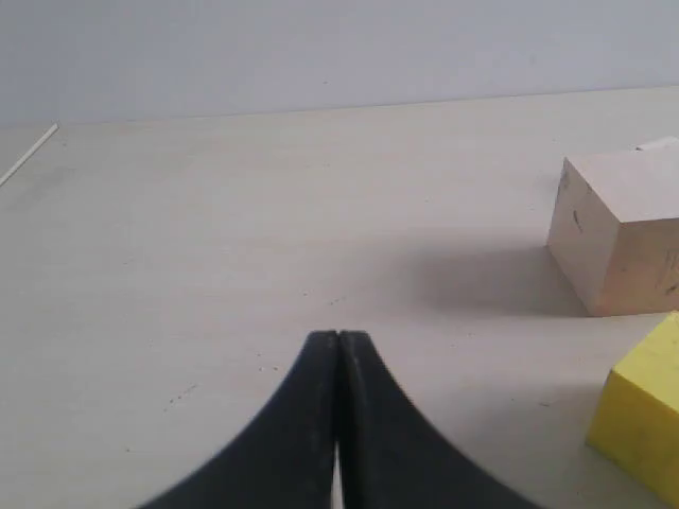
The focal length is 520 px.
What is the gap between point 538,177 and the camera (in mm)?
502

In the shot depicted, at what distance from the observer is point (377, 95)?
66.1 centimetres

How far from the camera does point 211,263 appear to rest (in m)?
0.430

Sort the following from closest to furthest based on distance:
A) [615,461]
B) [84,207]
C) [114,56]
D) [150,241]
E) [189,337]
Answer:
[615,461] < [189,337] < [150,241] < [84,207] < [114,56]

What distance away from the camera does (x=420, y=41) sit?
2.041ft

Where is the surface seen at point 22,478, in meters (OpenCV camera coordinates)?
(-0.173, 0.136, 0.289)

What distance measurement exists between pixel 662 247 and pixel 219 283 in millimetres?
303

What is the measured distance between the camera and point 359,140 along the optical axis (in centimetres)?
59.3

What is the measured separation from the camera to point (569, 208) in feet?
1.212

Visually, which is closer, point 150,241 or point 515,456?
point 515,456

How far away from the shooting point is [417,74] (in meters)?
0.646

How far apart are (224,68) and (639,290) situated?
1.653 ft

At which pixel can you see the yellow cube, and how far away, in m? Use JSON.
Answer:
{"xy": [645, 419], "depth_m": 0.239}

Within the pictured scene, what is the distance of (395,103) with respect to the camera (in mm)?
669

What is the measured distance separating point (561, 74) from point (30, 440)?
651 mm

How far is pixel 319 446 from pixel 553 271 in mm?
358

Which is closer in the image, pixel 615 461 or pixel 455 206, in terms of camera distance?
pixel 615 461

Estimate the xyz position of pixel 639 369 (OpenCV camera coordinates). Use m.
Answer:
(0.138, 0.064, 0.242)

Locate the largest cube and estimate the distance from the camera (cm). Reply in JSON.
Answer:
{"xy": [624, 228], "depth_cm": 30.6}
